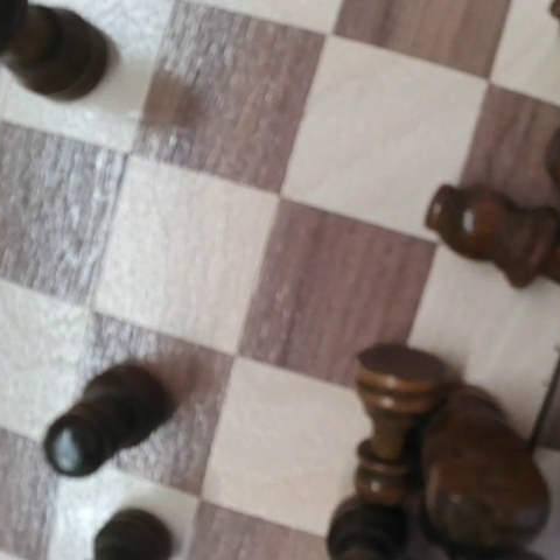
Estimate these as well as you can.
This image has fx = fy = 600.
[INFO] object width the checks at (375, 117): 3.0 cm
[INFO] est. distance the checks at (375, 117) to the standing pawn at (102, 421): 7.0 cm
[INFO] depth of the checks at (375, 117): 10.4 cm
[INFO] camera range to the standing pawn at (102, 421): 9.0 cm
